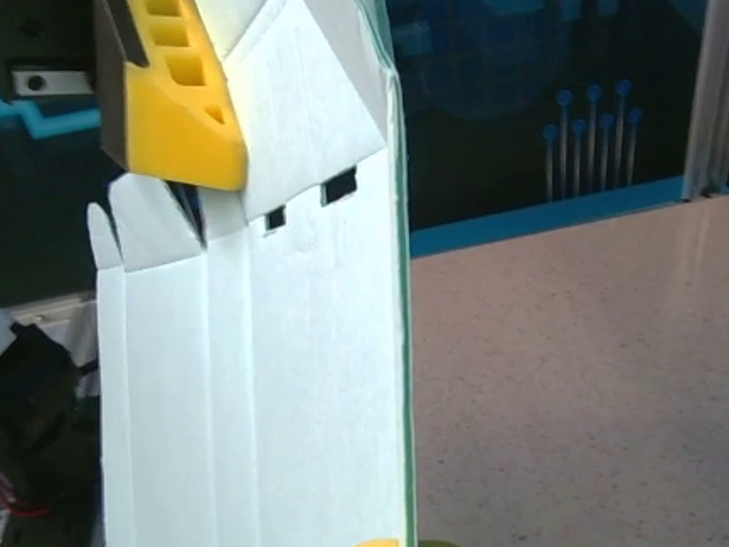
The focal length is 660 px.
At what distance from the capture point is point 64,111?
2.380 feet

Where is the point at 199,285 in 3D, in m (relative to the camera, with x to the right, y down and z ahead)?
(-0.056, 0.004, 0.227)

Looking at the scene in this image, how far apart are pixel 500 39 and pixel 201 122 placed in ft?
2.098

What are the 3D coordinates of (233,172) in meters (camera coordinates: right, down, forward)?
(-0.036, -0.028, 0.188)

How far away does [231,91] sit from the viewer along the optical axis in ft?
0.623

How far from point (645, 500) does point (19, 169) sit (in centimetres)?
70.8

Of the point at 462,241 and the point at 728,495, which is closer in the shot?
the point at 728,495

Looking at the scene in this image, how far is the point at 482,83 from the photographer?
0.773 meters

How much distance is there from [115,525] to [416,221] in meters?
0.594

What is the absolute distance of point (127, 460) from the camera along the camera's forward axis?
0.314m

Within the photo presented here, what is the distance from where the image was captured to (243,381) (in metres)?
0.190

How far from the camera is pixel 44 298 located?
839mm

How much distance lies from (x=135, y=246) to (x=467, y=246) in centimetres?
57.7

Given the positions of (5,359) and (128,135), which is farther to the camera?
(5,359)

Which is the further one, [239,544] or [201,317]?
[201,317]

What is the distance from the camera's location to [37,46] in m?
0.219

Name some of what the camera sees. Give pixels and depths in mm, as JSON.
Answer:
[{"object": "sheet", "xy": [285, 392], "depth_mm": 161}]

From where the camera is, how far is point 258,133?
0.582 ft
